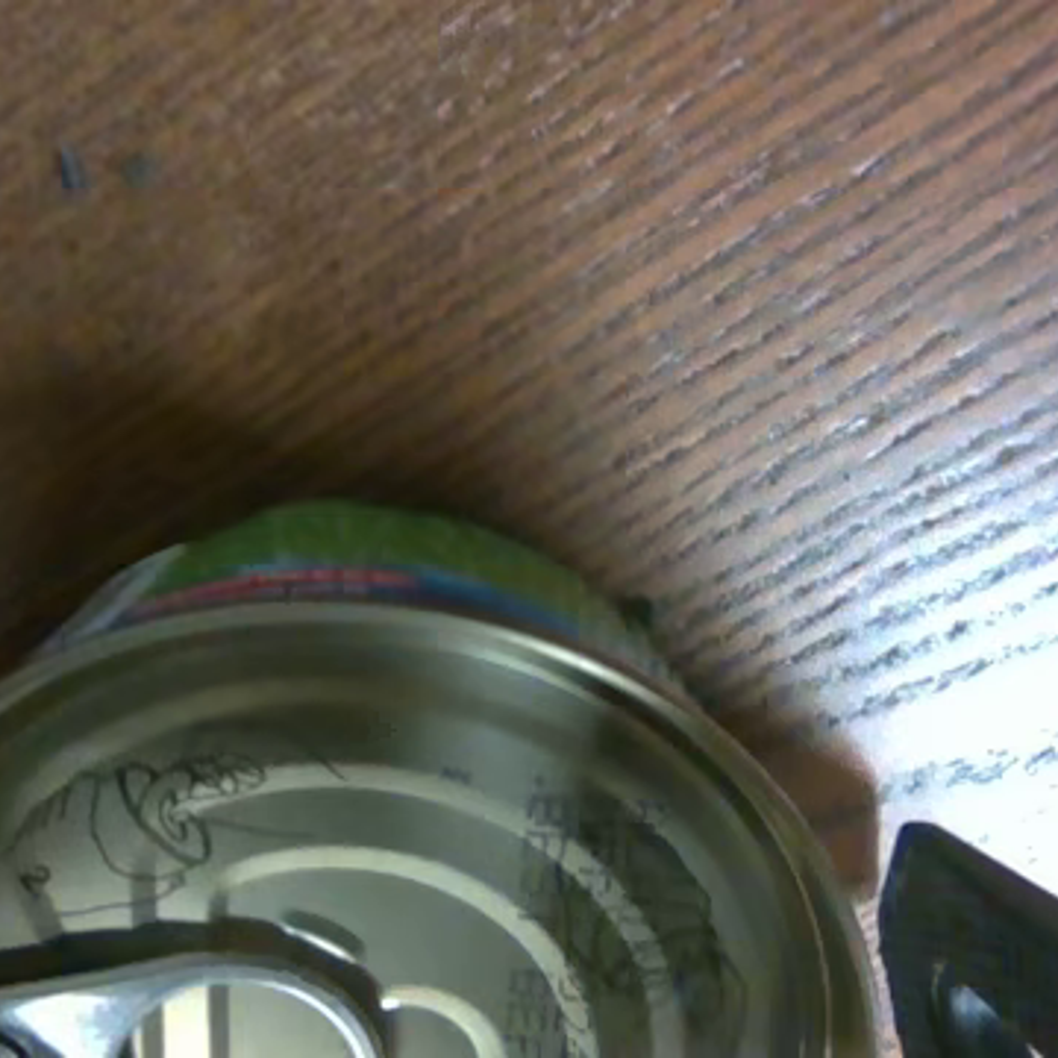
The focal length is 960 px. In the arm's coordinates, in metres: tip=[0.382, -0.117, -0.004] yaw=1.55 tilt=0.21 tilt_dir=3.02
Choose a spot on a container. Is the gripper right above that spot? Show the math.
Container: pixel (342, 812)
Going straight down, the gripper lands at: (427, 875)
Gap right in the picture ≈ -0.006 m
Gap up in the picture ≈ 0.020 m
Picture right, in the arm's axes = (cos(yaw), sin(yaw)) = (cos(1.55), sin(1.55)) = (0.021, 1.000)
Picture up, in the arm's axes = (-sin(yaw), cos(yaw)) = (-1.000, 0.021)
Move = gap right · picture right + gap up · picture up = -0.006 · (0.021, 1.000) + 0.020 · (-1.000, 0.021) = (-0.020, -0.006) m
New position = tip + move = (0.382, -0.117) + (-0.020, -0.006) = (0.362, -0.123) m
Length of the move = √((-0.020)² + (-0.006)²) = 0.021 m
Lined up (within 0.02 m)? 0.021 ≥ 0.02, so no
